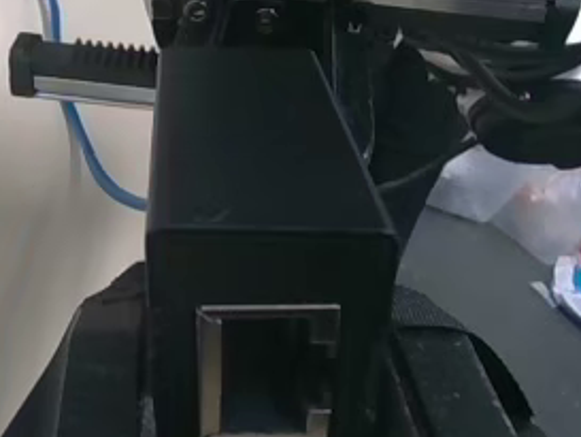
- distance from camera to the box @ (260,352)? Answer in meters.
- about 0.072m
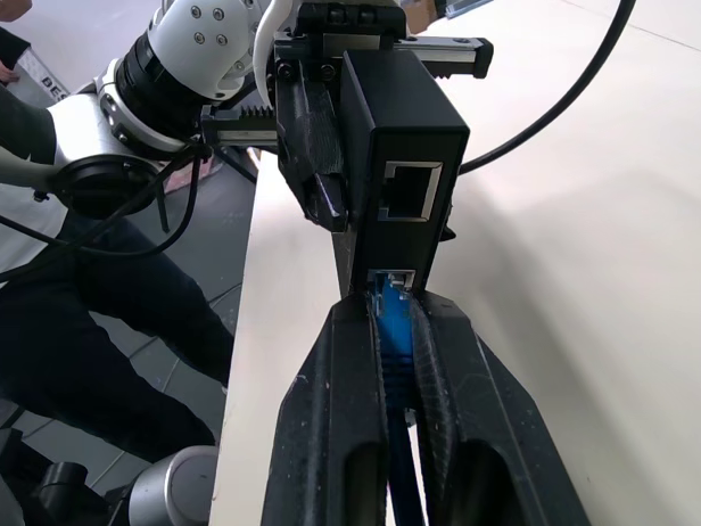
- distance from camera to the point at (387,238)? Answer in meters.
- about 0.090m
